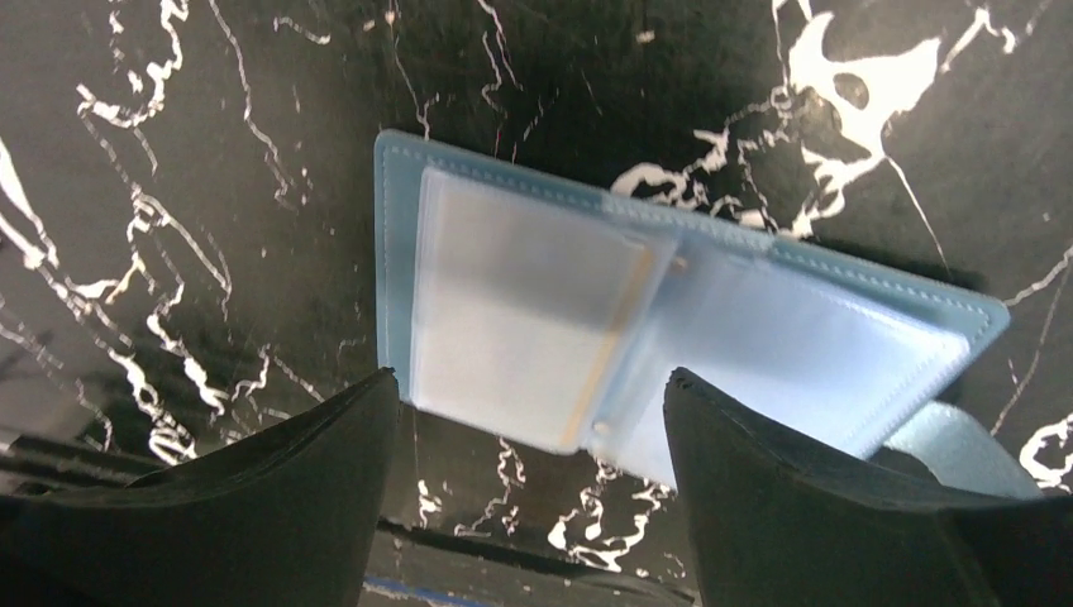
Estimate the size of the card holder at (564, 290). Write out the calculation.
Physical size ≈ 16.2 cm
Opposite edges: (377, 265), (915, 412)
Apparent size = √((915 - 377)² + (412 - 265)²) = 558 px
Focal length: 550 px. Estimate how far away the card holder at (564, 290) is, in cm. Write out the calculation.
Depth = focal length × physical size / apparent size = 550 × 16.2 / 558 = 16.0 cm
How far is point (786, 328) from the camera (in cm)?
14.7
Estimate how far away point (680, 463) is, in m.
0.135
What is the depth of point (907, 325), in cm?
13.9
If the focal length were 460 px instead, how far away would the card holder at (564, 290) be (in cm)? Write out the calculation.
Depth = focal length × physical size / apparent size = 460 × 16.2 / 558 = 13.4 cm
